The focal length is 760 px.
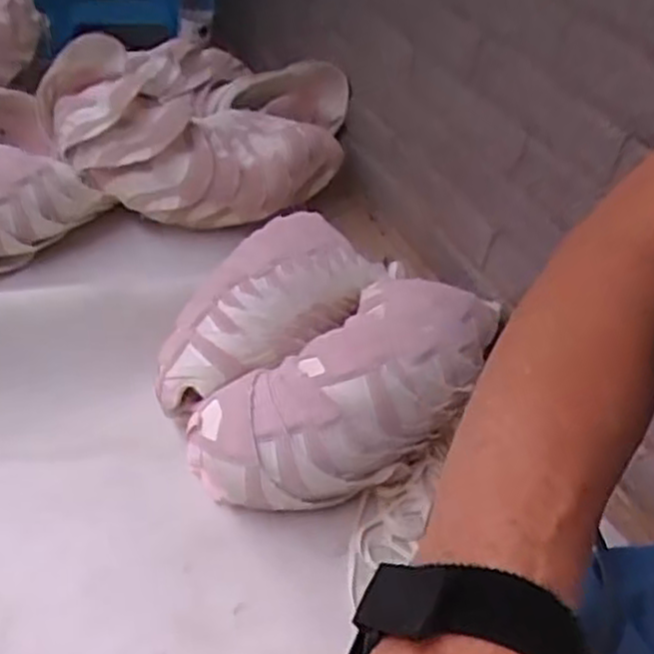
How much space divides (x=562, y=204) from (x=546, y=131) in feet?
0.305

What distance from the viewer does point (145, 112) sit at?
1093 mm

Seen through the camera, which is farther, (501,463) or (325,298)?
(325,298)

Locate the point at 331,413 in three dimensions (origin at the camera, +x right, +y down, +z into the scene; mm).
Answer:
(5, 79, 694)

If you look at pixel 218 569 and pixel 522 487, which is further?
pixel 218 569

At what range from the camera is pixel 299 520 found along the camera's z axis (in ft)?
2.504

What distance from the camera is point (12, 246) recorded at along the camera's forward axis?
0.983 metres

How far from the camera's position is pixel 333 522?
2.509 feet

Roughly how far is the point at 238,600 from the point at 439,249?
1.939ft

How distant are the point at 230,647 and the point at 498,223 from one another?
0.579 meters

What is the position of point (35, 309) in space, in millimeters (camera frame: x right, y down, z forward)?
(-330, -20, 854)

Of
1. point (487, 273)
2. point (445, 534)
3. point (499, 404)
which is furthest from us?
point (487, 273)

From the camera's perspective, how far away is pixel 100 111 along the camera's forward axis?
1.024m

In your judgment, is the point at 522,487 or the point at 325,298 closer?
the point at 522,487

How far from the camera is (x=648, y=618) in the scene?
319 millimetres

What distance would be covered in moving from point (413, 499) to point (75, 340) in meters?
0.413

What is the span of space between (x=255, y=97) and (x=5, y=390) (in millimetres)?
621

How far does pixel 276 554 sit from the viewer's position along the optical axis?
737 millimetres

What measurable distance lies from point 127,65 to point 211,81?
0.145 m

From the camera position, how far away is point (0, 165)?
0.983 metres

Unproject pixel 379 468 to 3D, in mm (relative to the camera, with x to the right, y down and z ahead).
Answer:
(51, 136, 733)

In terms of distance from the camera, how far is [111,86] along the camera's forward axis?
1013mm

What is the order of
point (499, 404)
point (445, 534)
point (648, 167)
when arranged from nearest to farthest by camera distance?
point (445, 534), point (499, 404), point (648, 167)
